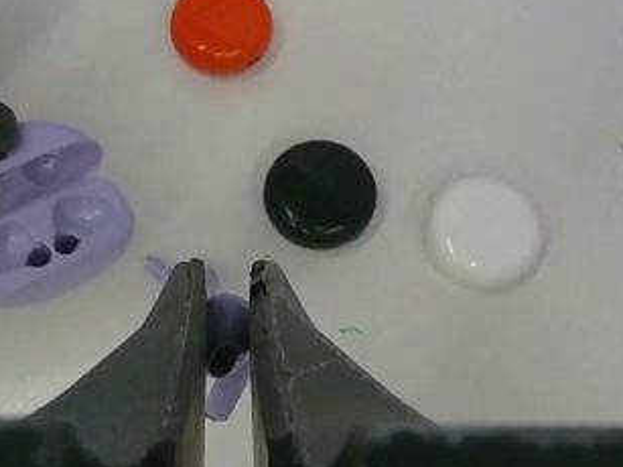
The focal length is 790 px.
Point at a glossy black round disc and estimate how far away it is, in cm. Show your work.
Location: (319, 189)
Edges: (264, 194), (376, 194)
Span in pixels = 376 − 264 = 112 px
Real span ≈ 4.7 cm
Distance from the camera = focal length × real span / span in pixels = 790 × 4.7 / 112 = 33.2 cm
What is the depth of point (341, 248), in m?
0.34
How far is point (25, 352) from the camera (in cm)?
32.7
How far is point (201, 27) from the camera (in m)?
0.37
